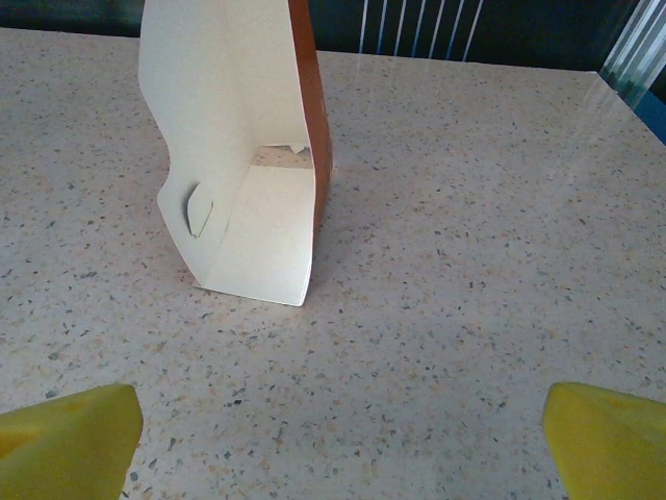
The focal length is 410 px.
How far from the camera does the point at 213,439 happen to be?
156 millimetres

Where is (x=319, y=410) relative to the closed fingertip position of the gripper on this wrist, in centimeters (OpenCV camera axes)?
(-0.7, 3.0, 7.4)

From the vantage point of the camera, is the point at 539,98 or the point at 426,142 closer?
the point at 426,142

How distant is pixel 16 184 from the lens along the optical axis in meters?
0.24

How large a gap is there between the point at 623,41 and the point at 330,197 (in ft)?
1.25

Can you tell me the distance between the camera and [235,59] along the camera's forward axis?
0.22m

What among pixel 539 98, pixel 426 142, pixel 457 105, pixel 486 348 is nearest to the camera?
pixel 486 348

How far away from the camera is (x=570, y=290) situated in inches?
8.66

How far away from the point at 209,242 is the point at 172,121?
6.2cm

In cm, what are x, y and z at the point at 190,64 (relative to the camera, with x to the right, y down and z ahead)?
(-6.5, -8.6, 18.3)

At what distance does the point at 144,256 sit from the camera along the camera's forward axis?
212 millimetres

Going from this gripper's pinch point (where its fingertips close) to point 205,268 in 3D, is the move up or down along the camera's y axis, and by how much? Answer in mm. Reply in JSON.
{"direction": "up", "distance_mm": 28}

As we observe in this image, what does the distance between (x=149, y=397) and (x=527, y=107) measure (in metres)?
0.36

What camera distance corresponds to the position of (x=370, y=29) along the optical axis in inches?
15.98

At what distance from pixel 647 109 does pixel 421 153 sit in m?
0.27

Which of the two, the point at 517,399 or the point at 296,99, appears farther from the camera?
the point at 296,99

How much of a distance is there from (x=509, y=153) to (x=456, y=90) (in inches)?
3.80

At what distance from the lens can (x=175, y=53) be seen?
17.0 centimetres

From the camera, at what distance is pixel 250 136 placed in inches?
10.39

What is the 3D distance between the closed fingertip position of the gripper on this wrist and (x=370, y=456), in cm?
7.8

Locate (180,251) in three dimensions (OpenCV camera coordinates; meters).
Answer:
(-0.069, -0.001, 0.182)

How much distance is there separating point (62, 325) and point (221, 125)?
0.407 ft

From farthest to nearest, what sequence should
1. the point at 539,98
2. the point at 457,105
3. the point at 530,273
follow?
the point at 539,98, the point at 457,105, the point at 530,273

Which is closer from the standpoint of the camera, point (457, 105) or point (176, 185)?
point (176, 185)

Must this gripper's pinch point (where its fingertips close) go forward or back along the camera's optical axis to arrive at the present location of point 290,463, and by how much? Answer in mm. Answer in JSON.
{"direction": "forward", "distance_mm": 60}

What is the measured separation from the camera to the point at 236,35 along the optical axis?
0.21 m

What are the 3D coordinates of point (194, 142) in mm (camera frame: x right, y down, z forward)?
(-67, -53, 193)
